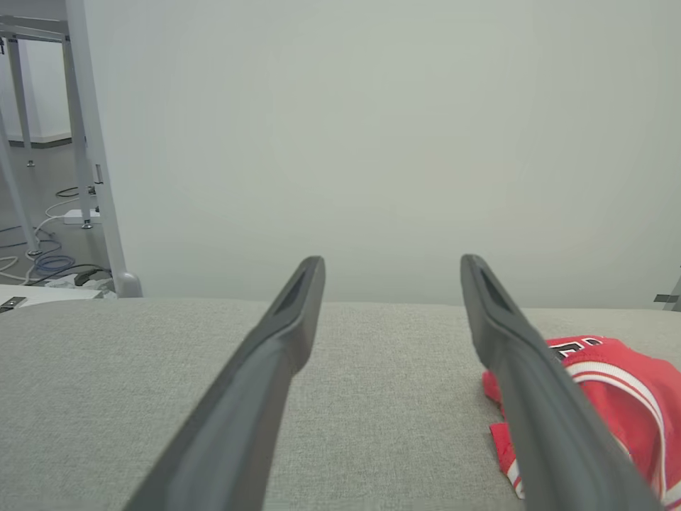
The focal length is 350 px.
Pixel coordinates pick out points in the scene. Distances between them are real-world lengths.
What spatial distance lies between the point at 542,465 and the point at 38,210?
6.681 ft

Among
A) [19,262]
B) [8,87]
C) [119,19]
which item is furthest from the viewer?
[8,87]

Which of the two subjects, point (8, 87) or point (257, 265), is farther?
point (8, 87)

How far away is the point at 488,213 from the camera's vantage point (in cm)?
63.7

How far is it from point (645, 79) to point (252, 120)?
0.669m

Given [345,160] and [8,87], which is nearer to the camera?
[345,160]

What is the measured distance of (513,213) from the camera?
2.082 feet

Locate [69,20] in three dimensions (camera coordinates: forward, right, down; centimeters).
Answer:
(52.2, -40.4, -35.0)

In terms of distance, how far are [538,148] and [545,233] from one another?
176 mm

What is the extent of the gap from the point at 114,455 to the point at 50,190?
2.047 m

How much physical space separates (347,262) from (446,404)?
1.350 feet

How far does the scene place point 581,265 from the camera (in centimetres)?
68.0

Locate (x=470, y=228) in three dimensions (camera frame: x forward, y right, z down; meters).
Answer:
(0.652, 0.254, -0.052)

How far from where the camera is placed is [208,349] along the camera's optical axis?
14.53 inches

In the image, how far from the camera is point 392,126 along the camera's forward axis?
573mm

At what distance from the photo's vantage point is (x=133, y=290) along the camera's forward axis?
0.742 m

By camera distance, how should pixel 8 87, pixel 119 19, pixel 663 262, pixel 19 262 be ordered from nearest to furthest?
1. pixel 119 19
2. pixel 663 262
3. pixel 19 262
4. pixel 8 87

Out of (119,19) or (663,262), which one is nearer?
(119,19)

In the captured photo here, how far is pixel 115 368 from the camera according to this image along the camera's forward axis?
34.0cm

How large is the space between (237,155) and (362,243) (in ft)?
0.898

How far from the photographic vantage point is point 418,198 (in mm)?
629

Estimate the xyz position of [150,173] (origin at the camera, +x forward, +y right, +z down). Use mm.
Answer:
(630, -329, -144)

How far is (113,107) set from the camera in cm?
58.1
